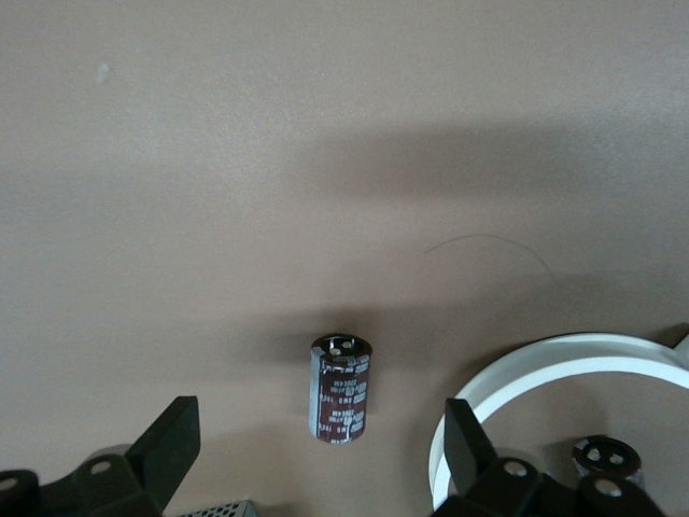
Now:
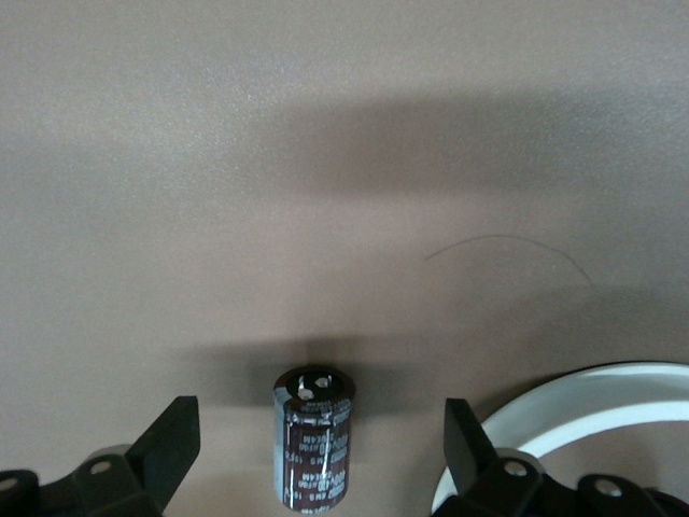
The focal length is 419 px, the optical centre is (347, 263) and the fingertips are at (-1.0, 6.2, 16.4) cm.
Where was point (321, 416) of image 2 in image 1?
[347, 366]
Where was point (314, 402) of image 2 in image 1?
[342, 356]
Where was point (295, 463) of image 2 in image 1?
[327, 403]
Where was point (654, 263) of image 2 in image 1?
[595, 257]
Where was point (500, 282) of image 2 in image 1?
[481, 270]
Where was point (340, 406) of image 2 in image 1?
[361, 359]
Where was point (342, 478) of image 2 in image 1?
[362, 417]
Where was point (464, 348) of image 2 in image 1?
[455, 321]
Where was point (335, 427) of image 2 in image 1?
[357, 375]
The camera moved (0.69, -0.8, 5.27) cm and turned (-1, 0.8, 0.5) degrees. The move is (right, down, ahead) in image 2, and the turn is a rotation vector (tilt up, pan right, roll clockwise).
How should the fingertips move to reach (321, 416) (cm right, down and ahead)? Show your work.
Same point in image 1: (347, 366)
Lens distortion: small
With the camera's turn undone = (347, 366) rotated by (1, -0.8, -0.5) degrees = (342, 358)
Parallax in y = 358 - 416 = -58 px
Pixels from centre = 358 - 263 = 95 px
Depth = (focal length * move down - pixels from centre * move ahead) / parallax = (419 * (-0.8) - 95 * 5.27) / (-58) = (-335.2 - 500.65) / (-58) = -835.85 / (-58) = 14.4 cm
Right of the camera = (x - centre x) * depth / focal length = (321 - 347) * 14.4 / 419 = -0.9 cm
Down from the camera = (y - centre y) * depth / focal length = (416 - 263) * 14.4 / 419 = 5.3 cm
From the fingertips = (right, down, depth) - fingertips = (-0.9, 5.3, 14.4) - (-1.0, 6.2, 16.4) = (0.1, -0.9, -2.0) cm
Between the fingers? maybe
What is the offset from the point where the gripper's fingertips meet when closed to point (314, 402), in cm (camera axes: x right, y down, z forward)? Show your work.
Same point in image 1: (342, 356)
Lens distortion: small
With the camera's turn undone = (342, 356) rotated by (1, -0.8, -0.5) degrees = (337, 348)
Parallax in y = 348 - 402 = -54 px
Pixels from centre = 348 - 263 = 85 px
Depth = (focal length * move down - pixels from centre * move ahead) / parallax = (419 * (-0.8) - 85 * 5.27) / (-54) = (-335.2 - 447.95) / (-54) = -783.15 / (-54) = 14.5 cm
Right of the camera = (x - centre x) * depth / focal length = (314 - 347) * 14.5 / 419 = -1.1 cm
Down from the camera = (y - centre y) * depth / focal length = (402 - 263) * 14.5 / 419 = 4.8 cm
From the fingertips = (right, down, depth) - fingertips = (-1.1, 4.8, 14.5) - (-1.0, 6.2, 16.4) = (-0.1, -1.4, -1.9) cm
Between the fingers? maybe
